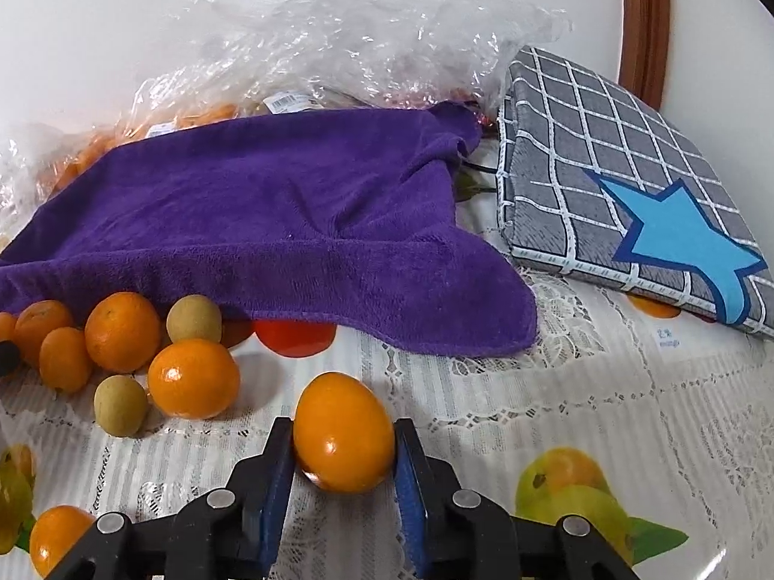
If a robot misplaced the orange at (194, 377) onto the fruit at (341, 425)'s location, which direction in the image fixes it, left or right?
left

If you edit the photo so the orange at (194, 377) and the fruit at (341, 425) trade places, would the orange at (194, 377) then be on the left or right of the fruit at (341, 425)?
right

